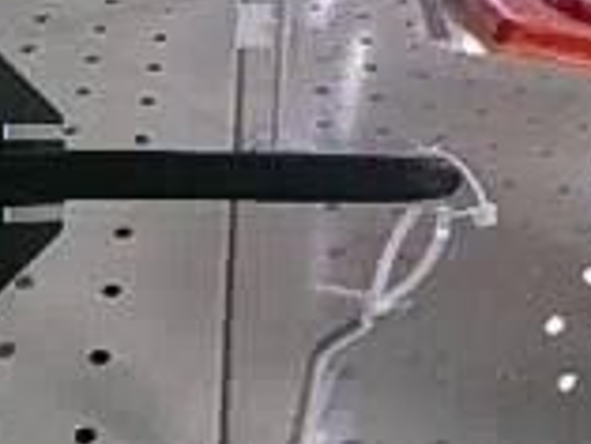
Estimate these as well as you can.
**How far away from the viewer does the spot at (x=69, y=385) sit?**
10.5 inches

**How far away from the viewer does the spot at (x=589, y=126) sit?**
17.4 inches

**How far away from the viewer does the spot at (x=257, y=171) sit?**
5.5 inches

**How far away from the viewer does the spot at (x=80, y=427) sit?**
10.1 inches

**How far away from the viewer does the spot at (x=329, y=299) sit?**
12.3 inches

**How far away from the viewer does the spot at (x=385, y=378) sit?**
11.4 inches

